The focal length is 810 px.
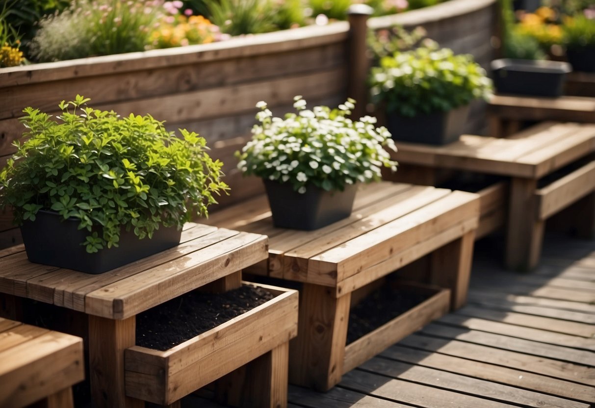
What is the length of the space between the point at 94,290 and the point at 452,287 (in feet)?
7.26

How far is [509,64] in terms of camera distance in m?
6.25

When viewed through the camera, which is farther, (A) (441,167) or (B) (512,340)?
(A) (441,167)

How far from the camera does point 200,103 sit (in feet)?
12.9

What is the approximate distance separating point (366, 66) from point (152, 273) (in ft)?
8.73

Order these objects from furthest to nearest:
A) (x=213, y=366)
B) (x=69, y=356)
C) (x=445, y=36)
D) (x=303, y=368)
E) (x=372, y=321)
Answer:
(x=445, y=36)
(x=372, y=321)
(x=303, y=368)
(x=213, y=366)
(x=69, y=356)

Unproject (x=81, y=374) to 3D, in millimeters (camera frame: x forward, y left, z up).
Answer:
(2359, 625, -494)

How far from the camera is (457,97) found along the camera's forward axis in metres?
4.70

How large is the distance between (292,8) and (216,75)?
55.5 inches

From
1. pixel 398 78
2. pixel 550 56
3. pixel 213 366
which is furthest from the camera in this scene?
pixel 550 56

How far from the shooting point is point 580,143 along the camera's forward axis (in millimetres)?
5059

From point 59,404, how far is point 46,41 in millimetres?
1831

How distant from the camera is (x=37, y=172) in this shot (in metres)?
2.69

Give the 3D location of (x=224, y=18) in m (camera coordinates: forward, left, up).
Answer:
(4.82, 0.43, 1.10)

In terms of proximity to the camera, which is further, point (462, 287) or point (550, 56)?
point (550, 56)

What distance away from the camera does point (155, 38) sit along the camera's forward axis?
4066 millimetres

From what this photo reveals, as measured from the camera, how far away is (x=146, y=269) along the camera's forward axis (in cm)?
274

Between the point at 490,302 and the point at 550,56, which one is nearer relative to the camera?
the point at 490,302

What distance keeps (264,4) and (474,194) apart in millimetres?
1775

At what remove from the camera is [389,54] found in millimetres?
5309

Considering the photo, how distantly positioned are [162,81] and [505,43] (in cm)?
415

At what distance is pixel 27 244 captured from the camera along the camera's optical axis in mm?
2779

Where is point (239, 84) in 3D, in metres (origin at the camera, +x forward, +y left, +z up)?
(4.14, 0.29, 0.61)
